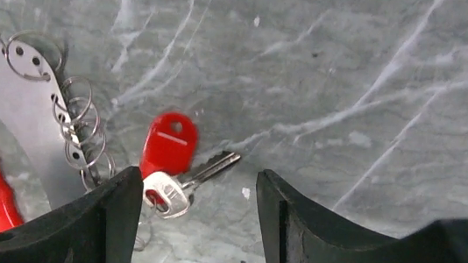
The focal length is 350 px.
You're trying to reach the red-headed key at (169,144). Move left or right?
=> left
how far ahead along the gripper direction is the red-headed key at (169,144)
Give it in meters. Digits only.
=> 0.014
